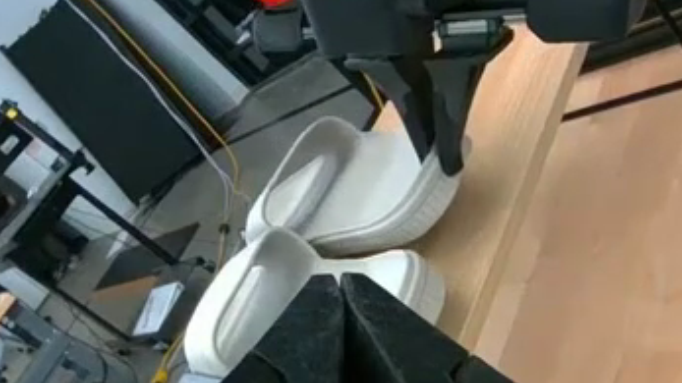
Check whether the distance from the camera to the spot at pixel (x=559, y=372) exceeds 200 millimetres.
yes
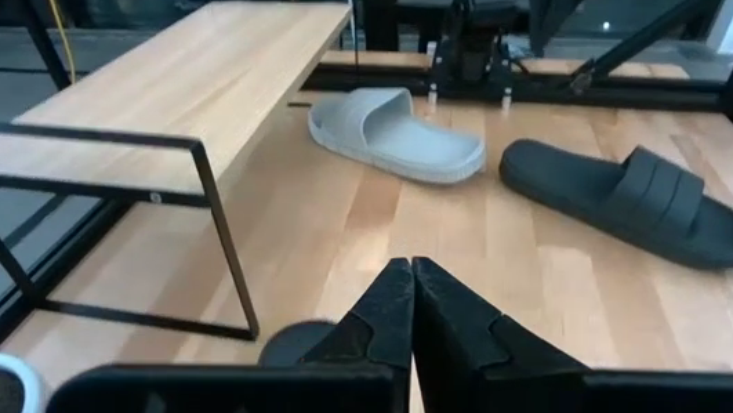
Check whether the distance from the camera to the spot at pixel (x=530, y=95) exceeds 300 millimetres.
yes
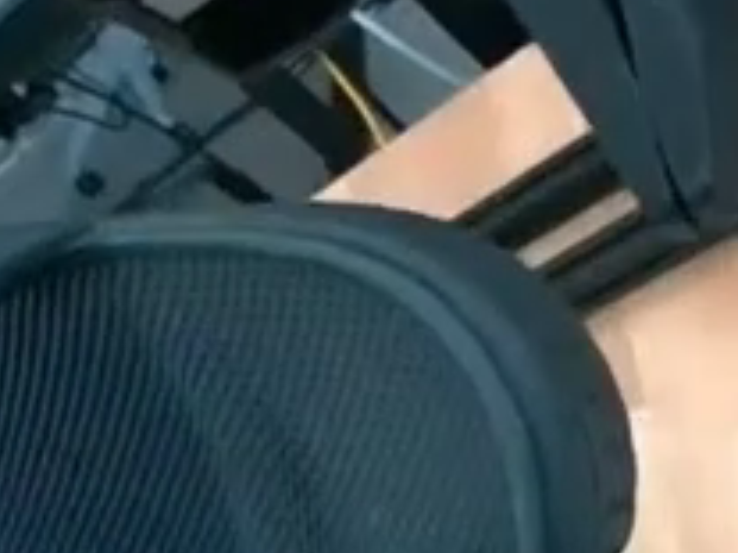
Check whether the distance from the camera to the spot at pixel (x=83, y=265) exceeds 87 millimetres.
yes
